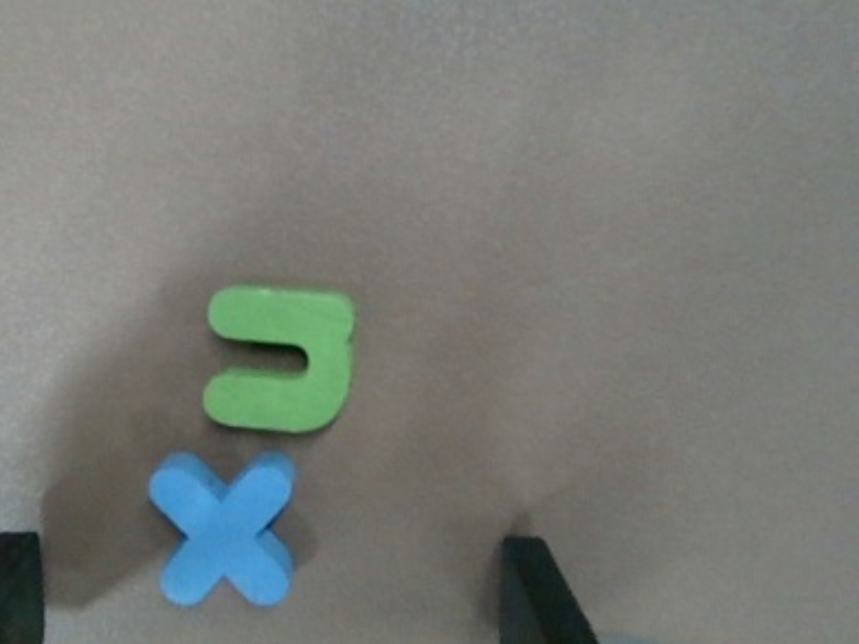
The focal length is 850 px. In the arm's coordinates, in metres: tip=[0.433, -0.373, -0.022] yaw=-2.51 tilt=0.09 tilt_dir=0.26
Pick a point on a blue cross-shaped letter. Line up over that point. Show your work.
Blue cross-shaped letter: pixel (225, 522)
Spot straight below the gripper: (269, 590)
Offset right in the image ≈ -0.003 m
Offset up in the image ≈ 0.021 m
Image right, in the arm's axes = (cos(yaw), sin(yaw)) = (cos(-2.51), sin(-2.51)) = (-0.807, -0.590)
Image up, in the arm's axes = (-sin(yaw), cos(yaw)) = (0.590, -0.807)
Move = offset right * image right + offset up * image up = -0.003 * (-0.807, -0.590) + 0.021 * (0.590, -0.807) = (0.015, -0.015) m
New position = tip + move = (0.433, -0.373) + (0.015, -0.015) = (0.448, -0.388) m
Distance to move = sqrt(0.015^2 + (-0.015)^2) = 0.021 m
Already lined up (within 0.02 m)? 0.021 >= 0.02, so no
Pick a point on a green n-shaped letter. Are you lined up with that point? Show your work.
Green n-shaped letter: pixel (308, 319)
Spot straight below the gripper: (269, 590)
Offset right in the image ≈ 0.011 m
Offset up in the image ≈ 0.055 m
Image right, in the arm's axes = (cos(yaw), sin(yaw)) = (cos(-2.51), sin(-2.51)) = (-0.807, -0.590)
Image up, in the arm's axes = (-sin(yaw), cos(yaw)) = (0.590, -0.807)
Move = offset right * image right + offset up * image up = 0.011 * (-0.807, -0.590) + 0.055 * (0.590, -0.807) = (0.024, -0.051) m
New position = tip + move = (0.433, -0.373) + (0.024, -0.051) = (0.457, -0.424) m
Distance to move = sqrt(0.024^2 + (-0.051)^2) = 0.056 m
Lined up (within 0.02 m)? 0.056 >= 0.02, so no
